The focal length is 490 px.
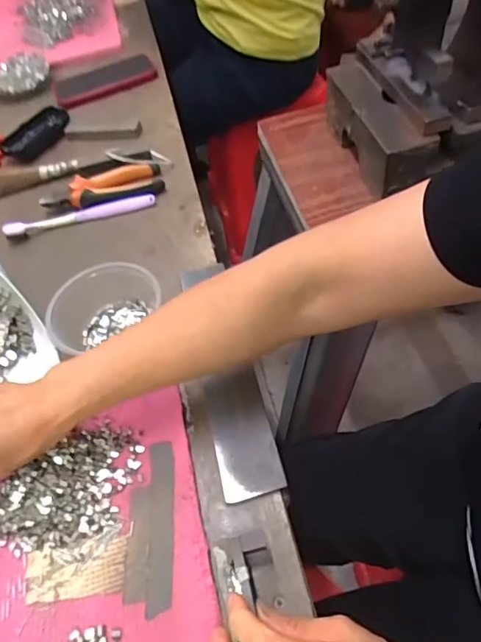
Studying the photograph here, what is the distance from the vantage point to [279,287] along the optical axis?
34.3 cm

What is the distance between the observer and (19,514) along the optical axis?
37.9 centimetres

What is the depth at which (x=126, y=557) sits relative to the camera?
361 mm

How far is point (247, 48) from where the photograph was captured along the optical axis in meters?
1.090

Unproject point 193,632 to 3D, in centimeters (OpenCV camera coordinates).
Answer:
(-3.1, 20.7, 32.8)

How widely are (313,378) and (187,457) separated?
0.437m

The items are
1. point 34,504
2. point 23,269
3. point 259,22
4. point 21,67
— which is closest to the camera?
point 34,504

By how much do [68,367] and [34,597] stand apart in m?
0.165

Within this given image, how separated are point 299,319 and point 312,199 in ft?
1.010

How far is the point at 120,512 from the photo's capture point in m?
0.378

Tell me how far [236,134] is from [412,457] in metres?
1.097

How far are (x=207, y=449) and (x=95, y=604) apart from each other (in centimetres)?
13.5

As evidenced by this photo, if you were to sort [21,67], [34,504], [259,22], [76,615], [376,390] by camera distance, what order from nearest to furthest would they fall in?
[76,615]
[34,504]
[21,67]
[259,22]
[376,390]

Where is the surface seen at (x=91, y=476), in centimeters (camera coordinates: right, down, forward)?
(-11.9, 12.4, 39.3)

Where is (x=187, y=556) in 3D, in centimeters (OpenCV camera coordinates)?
(-3.9, 17.1, 35.6)

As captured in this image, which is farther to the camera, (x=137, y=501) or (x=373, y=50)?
(x=373, y=50)

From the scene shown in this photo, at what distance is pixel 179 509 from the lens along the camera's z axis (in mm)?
377

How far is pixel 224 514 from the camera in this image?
0.381 m

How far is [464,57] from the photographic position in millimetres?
598

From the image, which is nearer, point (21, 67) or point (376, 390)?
point (21, 67)

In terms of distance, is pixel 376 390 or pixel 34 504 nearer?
pixel 34 504

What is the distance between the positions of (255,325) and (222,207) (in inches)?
46.85

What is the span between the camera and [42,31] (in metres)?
0.892
